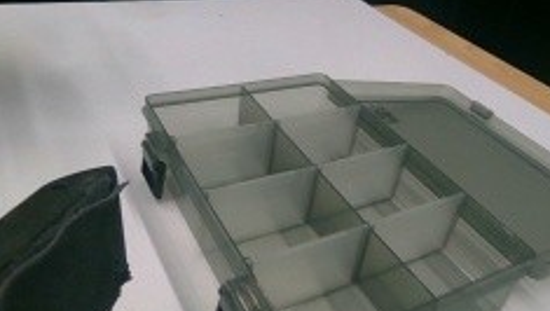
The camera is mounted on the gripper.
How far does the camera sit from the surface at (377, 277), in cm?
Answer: 23.9cm.
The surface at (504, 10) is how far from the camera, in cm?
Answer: 137.9cm.
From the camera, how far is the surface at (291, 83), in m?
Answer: 0.354m.
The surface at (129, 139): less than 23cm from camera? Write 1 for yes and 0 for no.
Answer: 0
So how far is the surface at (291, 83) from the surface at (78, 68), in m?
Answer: 0.180m.
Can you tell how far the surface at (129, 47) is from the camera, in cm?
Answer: 45.9cm.
